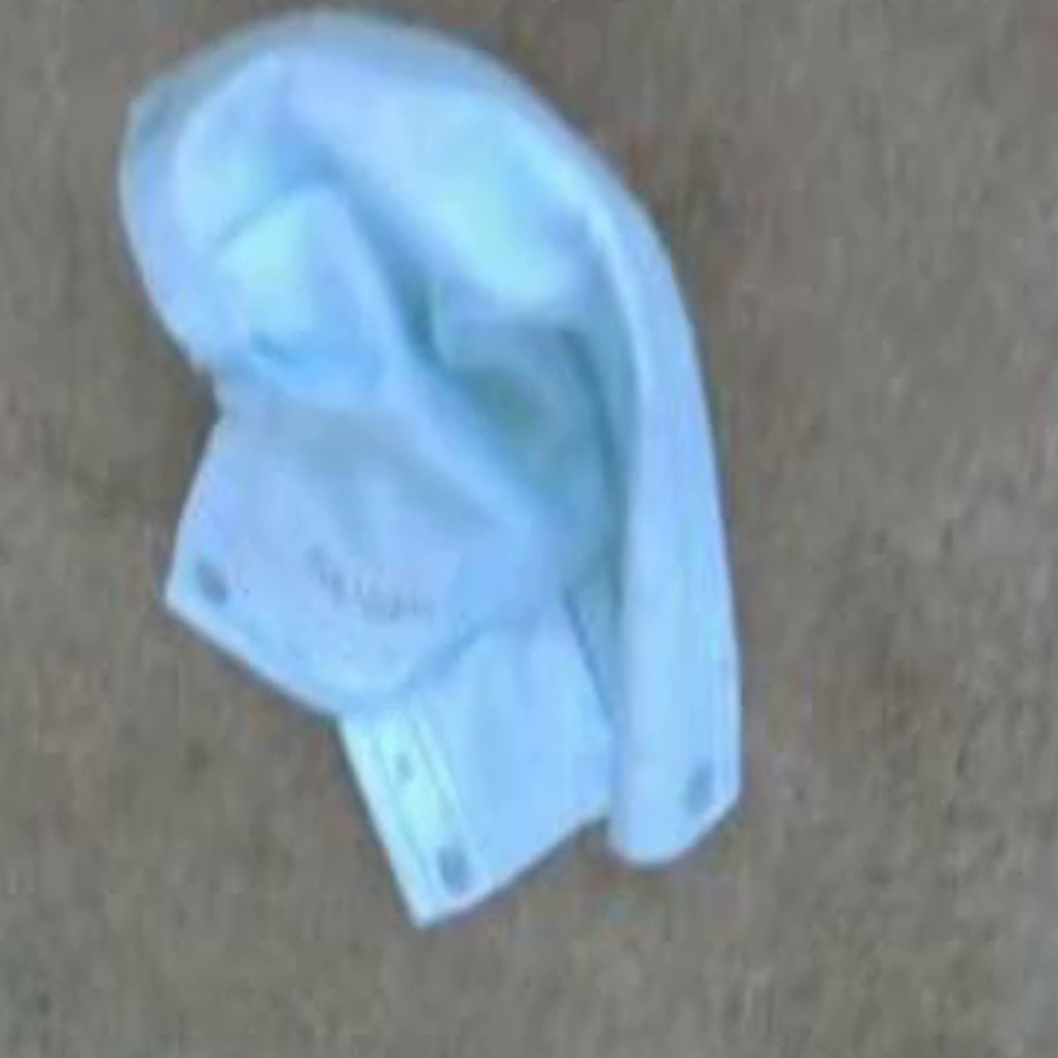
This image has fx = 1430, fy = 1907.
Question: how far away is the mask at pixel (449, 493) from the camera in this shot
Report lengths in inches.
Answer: 8.8 inches

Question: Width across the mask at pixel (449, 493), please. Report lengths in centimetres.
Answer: 8.5 centimetres

